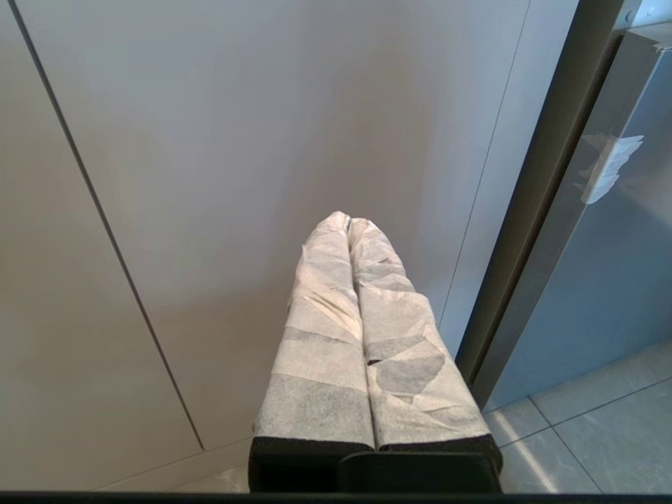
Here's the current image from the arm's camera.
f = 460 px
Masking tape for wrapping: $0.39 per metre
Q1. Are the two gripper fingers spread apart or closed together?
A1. Closed together

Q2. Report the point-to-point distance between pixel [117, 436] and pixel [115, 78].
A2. 56.5 cm.

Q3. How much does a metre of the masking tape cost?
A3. The masking tape costs $0.39 per metre.

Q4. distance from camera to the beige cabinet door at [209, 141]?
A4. 42.5 cm.

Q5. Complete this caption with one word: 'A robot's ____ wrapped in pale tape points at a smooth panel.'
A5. Gripper

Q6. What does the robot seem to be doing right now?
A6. Facing a flat panel, holding nothing

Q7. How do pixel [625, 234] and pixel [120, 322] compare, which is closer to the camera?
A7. Pixel [120, 322].

